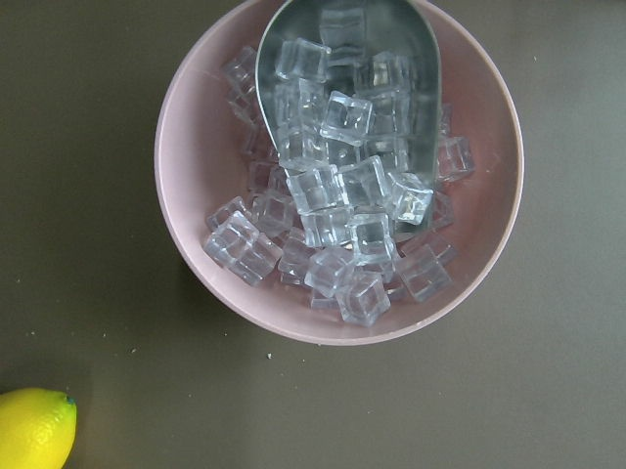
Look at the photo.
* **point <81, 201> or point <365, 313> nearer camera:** point <365, 313>
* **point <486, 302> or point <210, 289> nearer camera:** point <210, 289>
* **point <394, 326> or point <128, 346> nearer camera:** point <394, 326>
